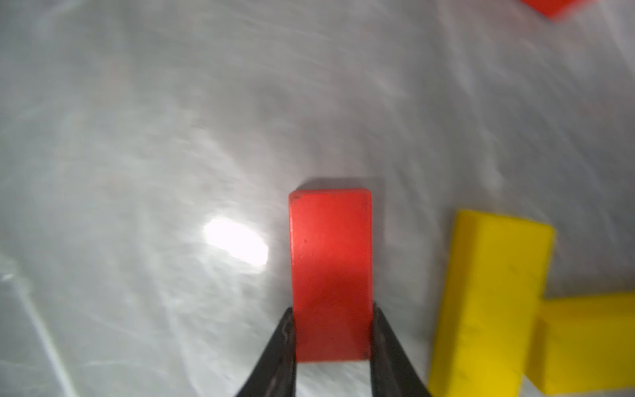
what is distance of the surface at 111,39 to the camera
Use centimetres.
8.2 centimetres

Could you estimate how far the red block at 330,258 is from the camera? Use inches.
3.0 inches

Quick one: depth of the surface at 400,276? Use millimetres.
96 millimetres

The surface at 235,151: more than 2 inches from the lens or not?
yes

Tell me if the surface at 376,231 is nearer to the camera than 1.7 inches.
no

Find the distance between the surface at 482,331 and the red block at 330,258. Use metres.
0.065 metres

